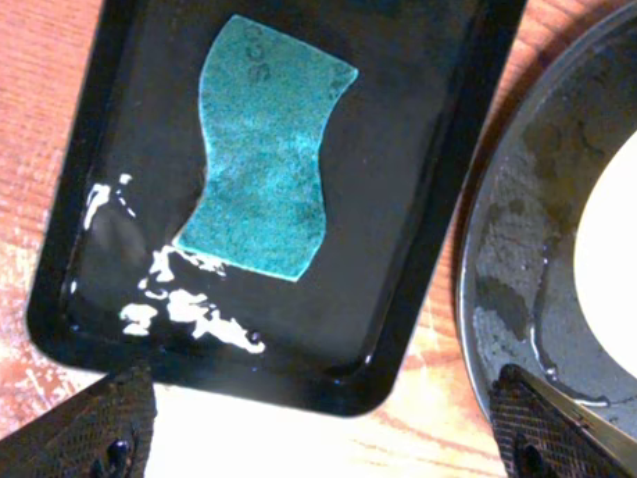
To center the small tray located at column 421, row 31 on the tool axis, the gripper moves 5.5 cm to the right and 6.1 cm up.
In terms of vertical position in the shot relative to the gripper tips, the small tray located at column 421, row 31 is further up.
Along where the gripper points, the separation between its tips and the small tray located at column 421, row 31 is 20.4 cm.
